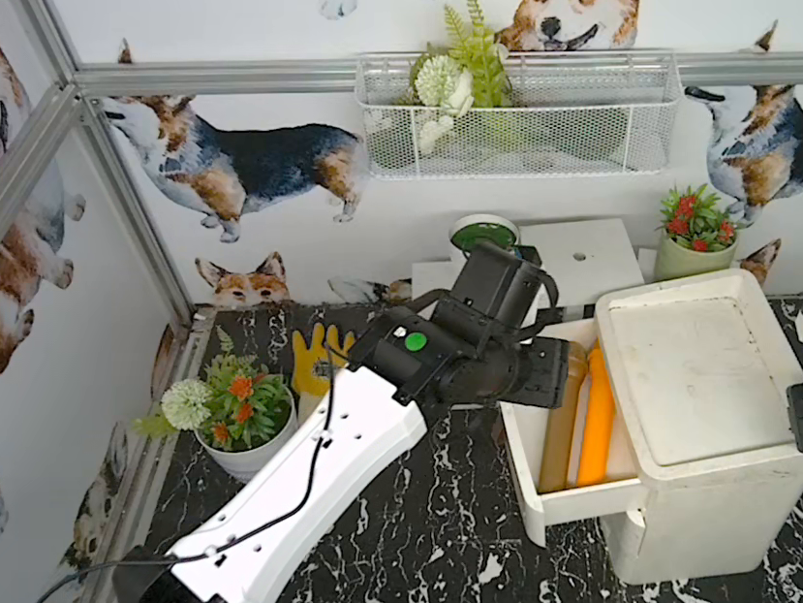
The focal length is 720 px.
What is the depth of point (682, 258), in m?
0.963
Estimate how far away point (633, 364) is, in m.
0.841
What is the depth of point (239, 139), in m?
1.027
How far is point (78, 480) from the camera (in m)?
0.787
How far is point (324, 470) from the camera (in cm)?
47.5
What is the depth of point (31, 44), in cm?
87.8
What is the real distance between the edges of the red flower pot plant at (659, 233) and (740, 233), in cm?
10.7
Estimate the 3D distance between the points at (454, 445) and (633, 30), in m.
0.610
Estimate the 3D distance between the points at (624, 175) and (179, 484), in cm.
74.6
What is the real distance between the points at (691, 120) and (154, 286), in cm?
86.9
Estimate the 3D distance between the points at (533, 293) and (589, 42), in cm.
51.6
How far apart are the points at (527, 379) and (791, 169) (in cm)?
67.2
